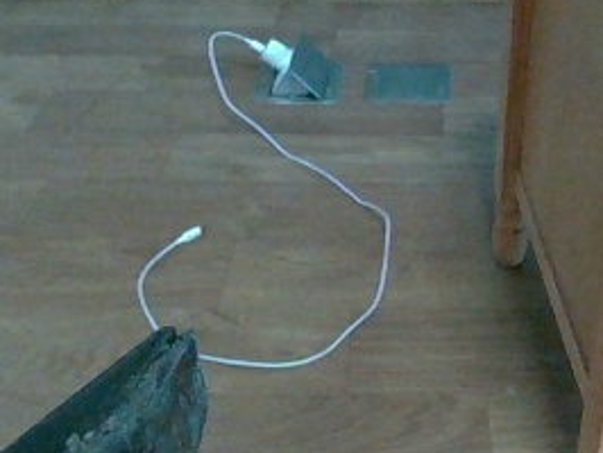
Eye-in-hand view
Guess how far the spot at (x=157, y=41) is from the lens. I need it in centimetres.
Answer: About 149.8 cm.
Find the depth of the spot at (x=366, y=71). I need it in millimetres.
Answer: It's 1366 mm away.
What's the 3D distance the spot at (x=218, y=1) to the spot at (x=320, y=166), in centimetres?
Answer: Best guess: 58.4 cm.
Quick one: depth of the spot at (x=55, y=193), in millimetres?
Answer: About 1155 mm.
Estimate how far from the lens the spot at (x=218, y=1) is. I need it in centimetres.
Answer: Depth: 161.7 cm.
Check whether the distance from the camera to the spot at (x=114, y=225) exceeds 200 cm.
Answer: no
